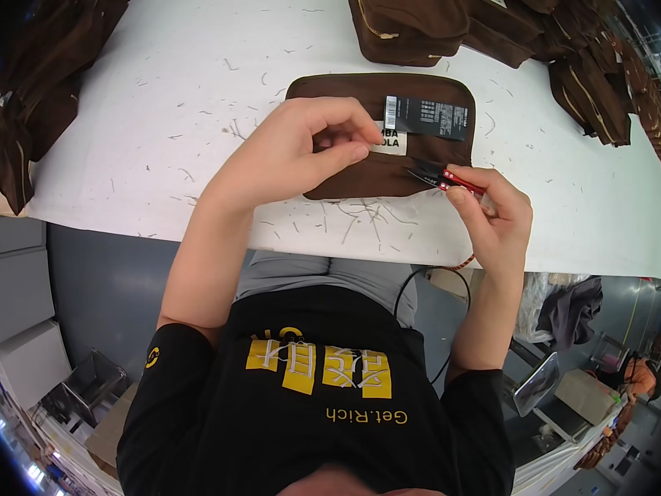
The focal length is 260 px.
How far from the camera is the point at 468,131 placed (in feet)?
0.66

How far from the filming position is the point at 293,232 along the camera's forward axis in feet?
0.97

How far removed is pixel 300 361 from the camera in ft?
0.79

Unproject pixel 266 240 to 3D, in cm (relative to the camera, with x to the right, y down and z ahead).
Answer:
(-7.5, -0.9, 29.4)

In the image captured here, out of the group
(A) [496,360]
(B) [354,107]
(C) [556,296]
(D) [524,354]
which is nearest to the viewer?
(B) [354,107]

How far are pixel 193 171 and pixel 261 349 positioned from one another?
0.748 ft

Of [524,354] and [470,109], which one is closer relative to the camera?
[470,109]

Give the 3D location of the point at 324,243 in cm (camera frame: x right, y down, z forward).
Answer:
(-0.6, -0.5, 29.9)

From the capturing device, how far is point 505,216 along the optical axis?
181mm

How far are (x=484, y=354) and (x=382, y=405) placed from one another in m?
0.17

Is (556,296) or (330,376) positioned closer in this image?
(330,376)

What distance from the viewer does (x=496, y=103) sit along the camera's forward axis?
295 mm

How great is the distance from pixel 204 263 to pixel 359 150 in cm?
17.1

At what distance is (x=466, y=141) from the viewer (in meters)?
0.21

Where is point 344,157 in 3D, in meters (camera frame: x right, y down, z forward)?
(0.010, -0.072, 0.194)

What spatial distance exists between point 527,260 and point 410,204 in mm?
235

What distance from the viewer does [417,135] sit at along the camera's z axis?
0.725ft

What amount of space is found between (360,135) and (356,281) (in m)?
0.31

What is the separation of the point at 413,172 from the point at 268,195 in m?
0.13

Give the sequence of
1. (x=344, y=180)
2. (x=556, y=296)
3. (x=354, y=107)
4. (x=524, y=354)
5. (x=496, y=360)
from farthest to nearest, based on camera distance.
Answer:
(x=524, y=354), (x=556, y=296), (x=496, y=360), (x=344, y=180), (x=354, y=107)

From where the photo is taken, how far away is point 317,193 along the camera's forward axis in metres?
0.26

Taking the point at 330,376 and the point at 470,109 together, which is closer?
the point at 470,109

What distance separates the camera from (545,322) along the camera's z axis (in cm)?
48.4
